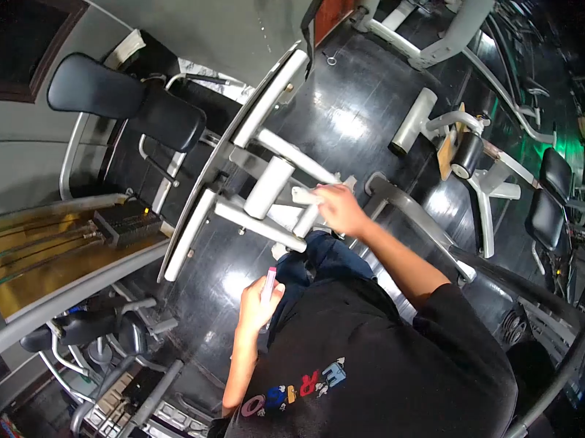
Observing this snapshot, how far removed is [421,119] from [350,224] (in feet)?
3.657

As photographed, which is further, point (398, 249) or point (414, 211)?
point (414, 211)

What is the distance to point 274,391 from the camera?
22.3 centimetres

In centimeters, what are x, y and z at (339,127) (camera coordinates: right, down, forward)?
(28.4, -54.0, 123.1)

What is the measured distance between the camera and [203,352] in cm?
155.6

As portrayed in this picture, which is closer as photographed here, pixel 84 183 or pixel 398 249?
pixel 398 249

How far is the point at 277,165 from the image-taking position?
49.6 centimetres

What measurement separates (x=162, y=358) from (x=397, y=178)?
2.441 m

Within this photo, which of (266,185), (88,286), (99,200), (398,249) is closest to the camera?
(398,249)

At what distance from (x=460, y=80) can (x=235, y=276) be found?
216.5cm

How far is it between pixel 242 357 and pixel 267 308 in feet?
0.400

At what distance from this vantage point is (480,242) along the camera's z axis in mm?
1210

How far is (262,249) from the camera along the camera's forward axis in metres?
1.371

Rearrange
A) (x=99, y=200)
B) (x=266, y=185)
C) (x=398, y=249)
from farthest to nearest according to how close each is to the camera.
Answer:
(x=99, y=200) → (x=266, y=185) → (x=398, y=249)

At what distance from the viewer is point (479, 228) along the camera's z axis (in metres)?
1.204

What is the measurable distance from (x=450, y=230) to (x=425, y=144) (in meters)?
0.638

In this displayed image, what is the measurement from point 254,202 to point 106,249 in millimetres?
909

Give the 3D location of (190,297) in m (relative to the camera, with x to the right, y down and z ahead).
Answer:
(-0.753, 0.576, 1.468)

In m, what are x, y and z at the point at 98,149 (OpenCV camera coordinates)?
(-1.429, -0.548, 1.146)

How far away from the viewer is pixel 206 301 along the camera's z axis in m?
1.464

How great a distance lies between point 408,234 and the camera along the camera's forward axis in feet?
3.987

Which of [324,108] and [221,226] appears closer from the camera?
[324,108]

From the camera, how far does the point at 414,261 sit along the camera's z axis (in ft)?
1.185
